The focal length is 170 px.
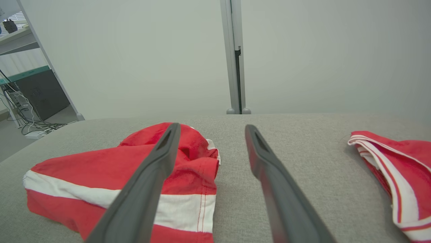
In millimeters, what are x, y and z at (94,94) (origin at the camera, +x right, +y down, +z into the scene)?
(-668, -136, 910)

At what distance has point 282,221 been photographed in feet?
0.182

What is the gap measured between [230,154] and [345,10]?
1.930ft

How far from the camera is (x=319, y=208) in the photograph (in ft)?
0.637

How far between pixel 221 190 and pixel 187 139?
0.289 ft

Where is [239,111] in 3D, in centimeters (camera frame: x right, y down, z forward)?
(11.9, -3.3, 77.1)

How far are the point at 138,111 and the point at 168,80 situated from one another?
0.900 feet

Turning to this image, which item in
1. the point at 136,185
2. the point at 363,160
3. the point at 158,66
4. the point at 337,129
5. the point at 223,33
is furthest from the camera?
the point at 158,66

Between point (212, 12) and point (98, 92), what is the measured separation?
0.740 meters

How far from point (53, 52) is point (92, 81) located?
0.245 metres

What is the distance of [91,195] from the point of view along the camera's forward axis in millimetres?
205

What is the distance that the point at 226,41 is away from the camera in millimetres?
625

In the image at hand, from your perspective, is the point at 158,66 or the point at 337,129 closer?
the point at 337,129

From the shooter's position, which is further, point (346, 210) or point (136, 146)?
point (136, 146)

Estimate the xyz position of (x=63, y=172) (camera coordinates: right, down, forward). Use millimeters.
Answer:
(-229, 81, 243)

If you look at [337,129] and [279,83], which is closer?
[337,129]

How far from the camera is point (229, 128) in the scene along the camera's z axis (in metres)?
0.383

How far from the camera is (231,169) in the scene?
265mm

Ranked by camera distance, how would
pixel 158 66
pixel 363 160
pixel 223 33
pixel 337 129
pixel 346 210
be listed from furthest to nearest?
pixel 158 66, pixel 223 33, pixel 337 129, pixel 363 160, pixel 346 210

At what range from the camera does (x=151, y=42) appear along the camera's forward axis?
68.9cm

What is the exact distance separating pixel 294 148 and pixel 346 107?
52.2 centimetres

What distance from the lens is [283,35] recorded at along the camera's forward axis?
571mm

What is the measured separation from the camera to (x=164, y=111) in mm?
851
